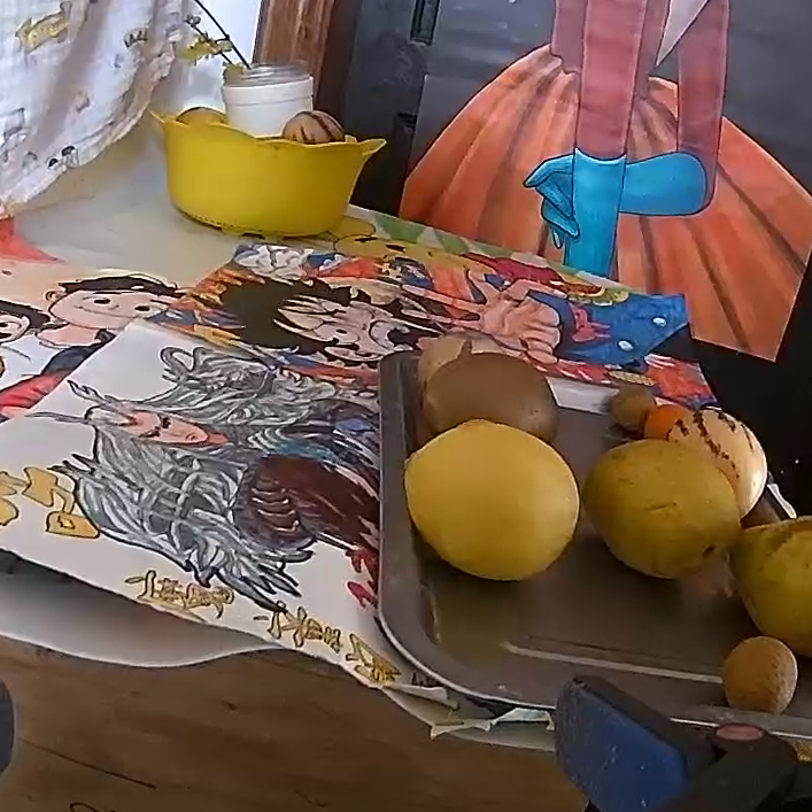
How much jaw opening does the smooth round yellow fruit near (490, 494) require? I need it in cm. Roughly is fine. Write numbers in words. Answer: six centimetres
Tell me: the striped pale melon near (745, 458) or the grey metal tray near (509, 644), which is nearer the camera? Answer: the grey metal tray
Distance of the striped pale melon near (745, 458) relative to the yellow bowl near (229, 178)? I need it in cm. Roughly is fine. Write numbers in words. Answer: fifty-one centimetres
